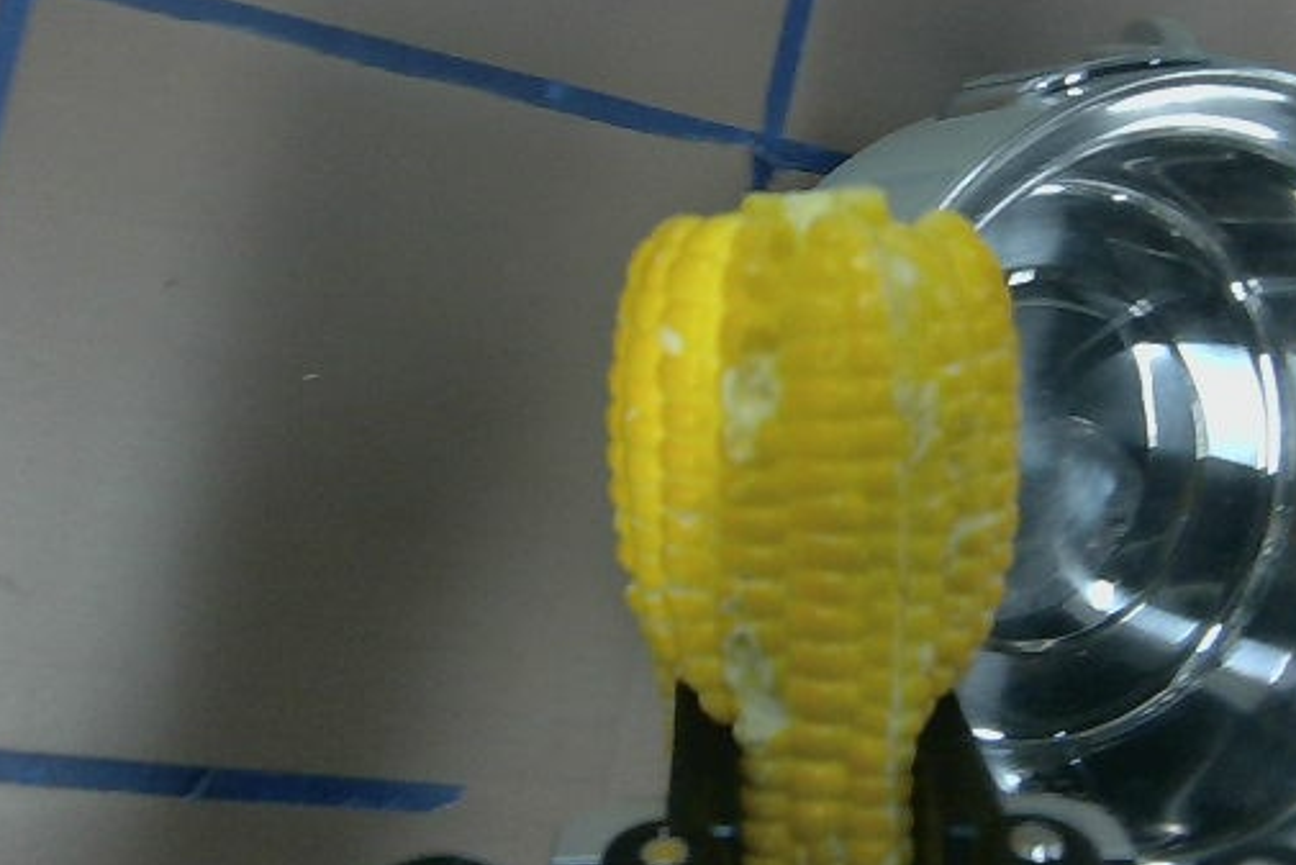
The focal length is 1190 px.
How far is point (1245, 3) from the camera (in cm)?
49.6
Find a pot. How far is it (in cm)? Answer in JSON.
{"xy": [1279, 473], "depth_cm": 39.7}
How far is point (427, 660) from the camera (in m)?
0.397
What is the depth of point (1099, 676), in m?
0.407
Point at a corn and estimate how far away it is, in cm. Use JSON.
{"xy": [817, 499], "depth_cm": 14.3}
